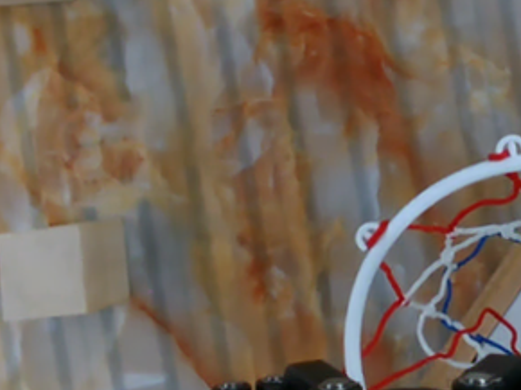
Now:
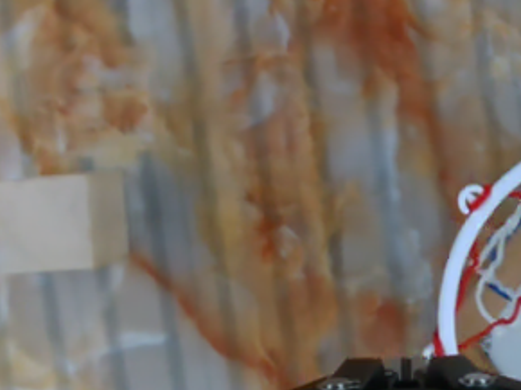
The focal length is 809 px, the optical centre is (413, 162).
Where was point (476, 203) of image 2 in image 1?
[373, 240]
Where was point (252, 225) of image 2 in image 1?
[243, 267]
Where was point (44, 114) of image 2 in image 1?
[50, 168]
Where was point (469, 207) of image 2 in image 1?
[367, 243]
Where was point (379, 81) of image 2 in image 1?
[360, 121]
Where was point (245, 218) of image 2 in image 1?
[236, 260]
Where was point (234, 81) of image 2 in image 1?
[222, 128]
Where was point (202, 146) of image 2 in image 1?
[194, 192]
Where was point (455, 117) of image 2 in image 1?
[435, 153]
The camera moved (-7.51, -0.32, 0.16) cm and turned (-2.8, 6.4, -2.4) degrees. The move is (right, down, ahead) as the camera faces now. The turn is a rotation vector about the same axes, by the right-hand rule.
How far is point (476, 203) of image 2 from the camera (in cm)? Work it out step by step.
Same point in image 1: (373, 240)
Lens distortion: small
Corrected for the turn = (373, 240) rotated by (2.8, -6.4, 2.4) degrees = (279, 197)
Parallax in x = 279 − 476 = -197 px
Pixels from centre = 279 − 413 = -134 px
Depth = (focal length × move right − pixels from centre × move ahead) / parallax = (809 × (-7.51) − (-134) × 0.16) / (-197) = (-6075.59 − (-21.44)) / (-197) = -6054.15 / (-197) = 30.7 cm
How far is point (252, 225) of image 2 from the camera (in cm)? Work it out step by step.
Same point in image 1: (243, 267)
Lens distortion: small
Corrected for the turn = (243, 267) rotated by (2.8, -6.4, 2.4) degrees = (144, 220)
Parallax in x = 144 − 252 = -108 px
Pixels from centre = 144 − 413 = -269 px
Depth = (focal length × move right − pixels from centre × move ahead) / parallax = (809 × (-7.51) − (-269) × 0.16) / (-108) = (-6075.59 − (-43.04)) / (-108) = -6032.55 / (-108) = 55.9 cm
